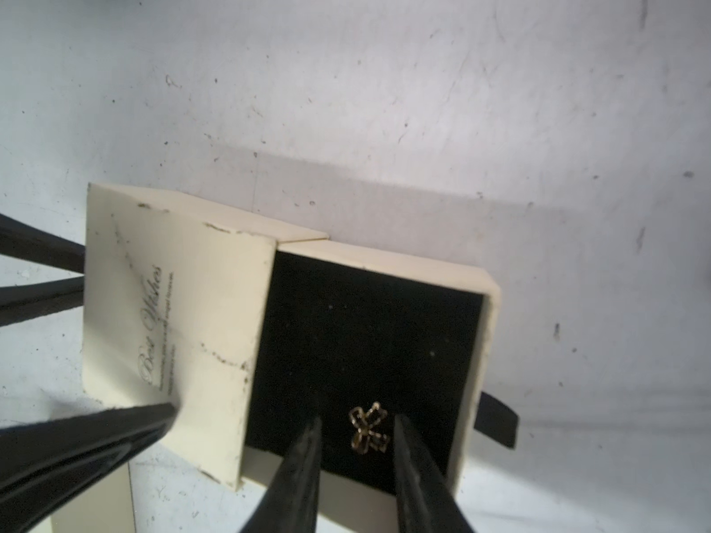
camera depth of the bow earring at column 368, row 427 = 9.7 cm
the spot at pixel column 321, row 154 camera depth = 11.1 cm
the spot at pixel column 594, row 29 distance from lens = 8.1 cm
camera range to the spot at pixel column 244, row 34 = 11.7 cm
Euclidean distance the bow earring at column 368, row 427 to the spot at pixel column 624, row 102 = 11.5 cm
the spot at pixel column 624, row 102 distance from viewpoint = 8.1 cm
